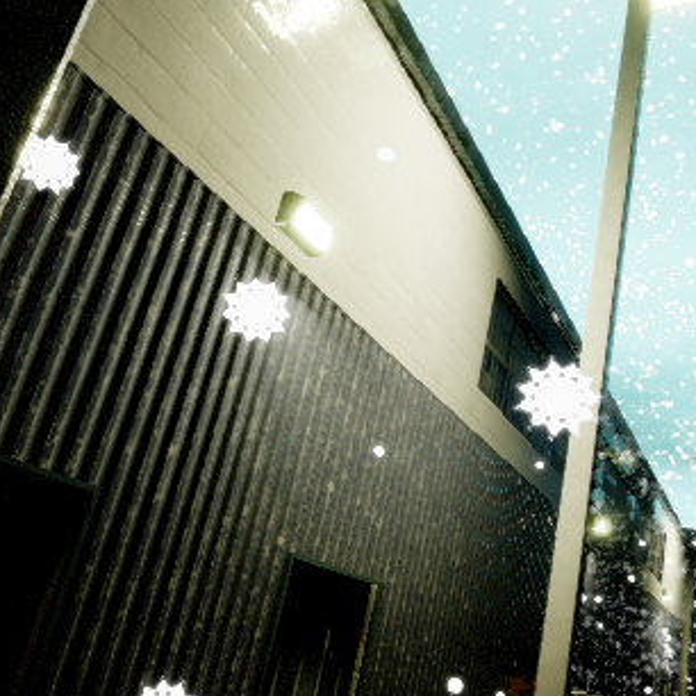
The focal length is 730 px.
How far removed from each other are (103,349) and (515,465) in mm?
7064

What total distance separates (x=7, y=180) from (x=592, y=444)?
4525 mm

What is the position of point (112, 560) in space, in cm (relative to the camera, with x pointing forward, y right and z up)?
(400, -131, -118)

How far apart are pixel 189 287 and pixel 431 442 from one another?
3800 mm

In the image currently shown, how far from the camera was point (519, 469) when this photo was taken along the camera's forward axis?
999 cm

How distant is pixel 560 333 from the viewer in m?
11.5

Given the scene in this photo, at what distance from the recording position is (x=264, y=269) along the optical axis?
5.12 metres

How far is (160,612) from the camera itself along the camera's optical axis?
14.2ft

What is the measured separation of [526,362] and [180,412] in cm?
715

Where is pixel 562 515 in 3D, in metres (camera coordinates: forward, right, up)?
(4.97, 1.46, -1.14)

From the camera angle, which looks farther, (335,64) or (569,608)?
(335,64)

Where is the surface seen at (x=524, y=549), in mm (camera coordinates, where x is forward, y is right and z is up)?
(10231, 2473, -2837)

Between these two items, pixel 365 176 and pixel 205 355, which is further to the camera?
pixel 365 176

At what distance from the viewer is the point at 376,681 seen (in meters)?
6.63

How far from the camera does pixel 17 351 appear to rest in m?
3.49

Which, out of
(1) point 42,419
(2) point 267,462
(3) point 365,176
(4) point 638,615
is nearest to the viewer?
(1) point 42,419

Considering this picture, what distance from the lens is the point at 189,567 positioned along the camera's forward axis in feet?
14.8

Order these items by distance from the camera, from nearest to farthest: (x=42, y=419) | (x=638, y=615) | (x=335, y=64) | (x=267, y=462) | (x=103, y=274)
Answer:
1. (x=42, y=419)
2. (x=103, y=274)
3. (x=267, y=462)
4. (x=335, y=64)
5. (x=638, y=615)

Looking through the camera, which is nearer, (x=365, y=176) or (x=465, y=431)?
(x=365, y=176)

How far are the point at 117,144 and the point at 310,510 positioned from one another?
10.1 feet

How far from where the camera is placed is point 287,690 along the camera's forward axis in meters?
5.70

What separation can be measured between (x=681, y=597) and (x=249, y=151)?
25422mm

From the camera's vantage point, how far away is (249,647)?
5040mm
